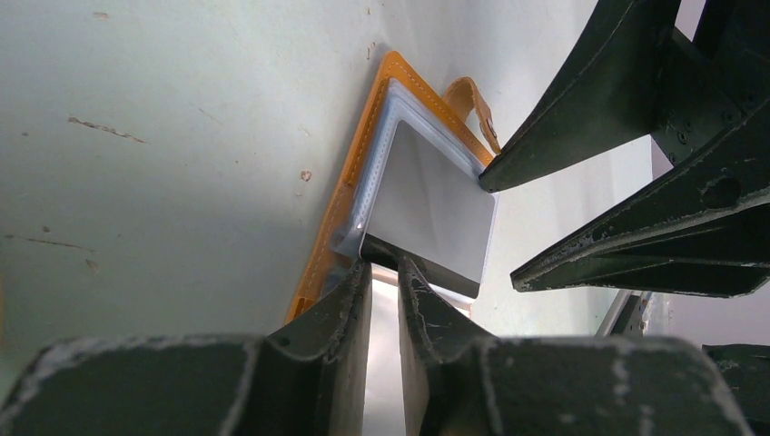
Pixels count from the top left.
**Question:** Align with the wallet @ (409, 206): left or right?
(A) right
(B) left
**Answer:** (A) right

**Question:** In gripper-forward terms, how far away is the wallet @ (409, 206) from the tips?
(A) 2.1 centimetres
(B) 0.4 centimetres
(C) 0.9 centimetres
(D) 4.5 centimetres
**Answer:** (A) 2.1 centimetres

